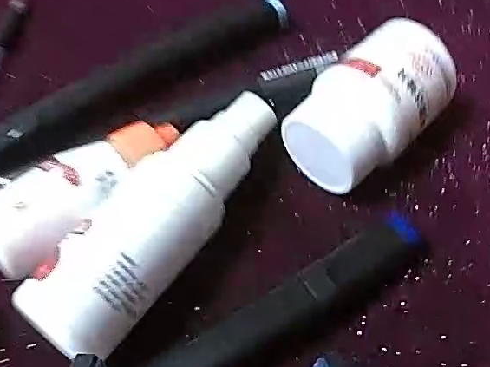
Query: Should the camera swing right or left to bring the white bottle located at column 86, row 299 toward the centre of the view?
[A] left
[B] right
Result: [A] left
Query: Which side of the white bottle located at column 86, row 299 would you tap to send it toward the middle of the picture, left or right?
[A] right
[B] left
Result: [B] left
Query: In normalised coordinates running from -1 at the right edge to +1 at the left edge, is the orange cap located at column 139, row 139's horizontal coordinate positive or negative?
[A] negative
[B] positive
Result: [B] positive
